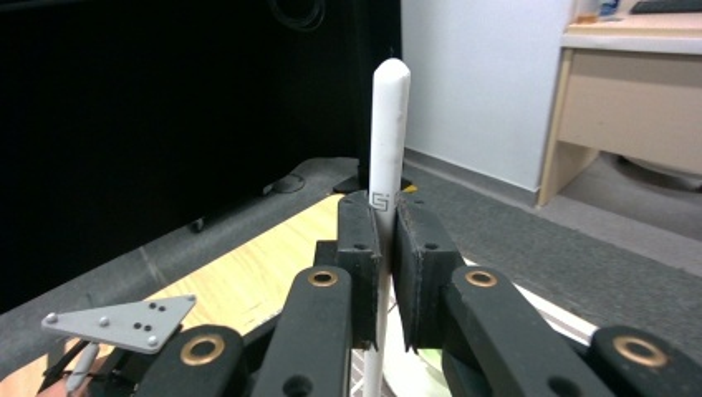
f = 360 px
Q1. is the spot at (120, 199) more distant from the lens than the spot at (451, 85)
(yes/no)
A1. No.

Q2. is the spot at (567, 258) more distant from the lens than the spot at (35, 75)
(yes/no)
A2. Yes.

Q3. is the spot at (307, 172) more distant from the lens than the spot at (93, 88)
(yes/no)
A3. Yes.

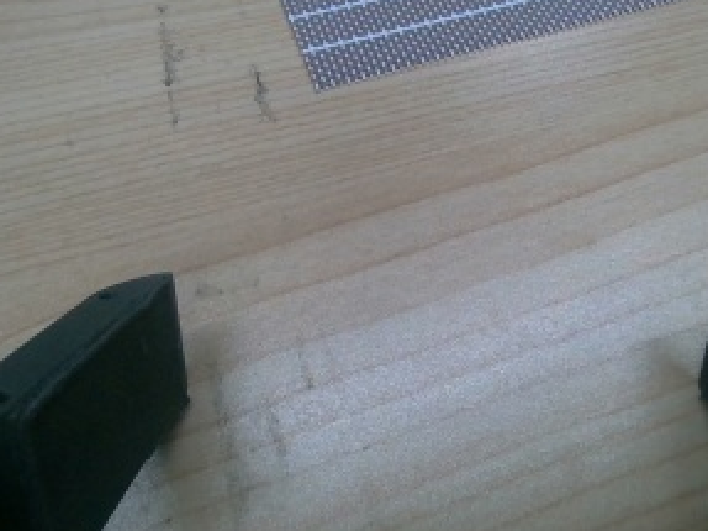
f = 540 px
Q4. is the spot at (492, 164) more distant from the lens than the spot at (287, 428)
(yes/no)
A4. Yes.

